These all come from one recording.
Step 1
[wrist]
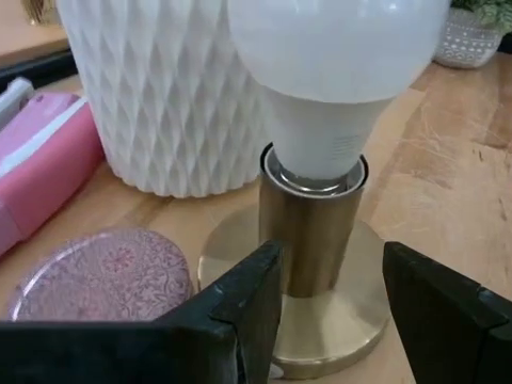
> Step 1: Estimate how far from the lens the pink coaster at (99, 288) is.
It's 130 mm away.
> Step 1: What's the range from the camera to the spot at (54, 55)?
Approximately 347 mm.
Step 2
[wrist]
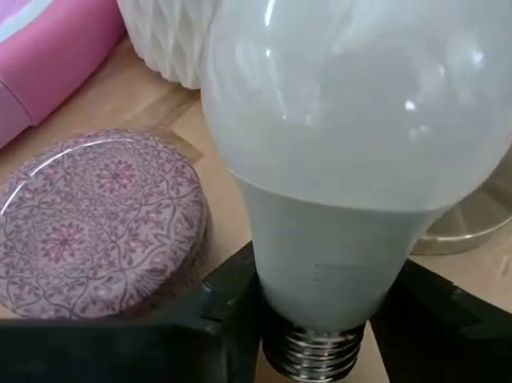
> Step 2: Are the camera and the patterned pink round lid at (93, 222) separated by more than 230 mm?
No.
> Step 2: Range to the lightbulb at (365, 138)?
That's 50 mm.
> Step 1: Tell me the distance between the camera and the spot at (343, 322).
About 146 mm from the camera.
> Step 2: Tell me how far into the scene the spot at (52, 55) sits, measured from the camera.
Around 155 mm.
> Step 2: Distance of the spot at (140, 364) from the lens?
I'd say 35 mm.
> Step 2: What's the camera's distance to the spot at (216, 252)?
Its depth is about 132 mm.
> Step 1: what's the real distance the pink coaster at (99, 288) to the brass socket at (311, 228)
Approximately 79 mm.
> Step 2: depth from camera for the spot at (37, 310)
That's 85 mm.
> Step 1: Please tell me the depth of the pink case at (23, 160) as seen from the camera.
Depth: 195 mm.
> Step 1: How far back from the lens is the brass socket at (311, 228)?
The depth is 120 mm.
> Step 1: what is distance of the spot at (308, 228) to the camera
I'd estimate 120 mm.
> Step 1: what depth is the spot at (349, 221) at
Estimated at 125 mm.
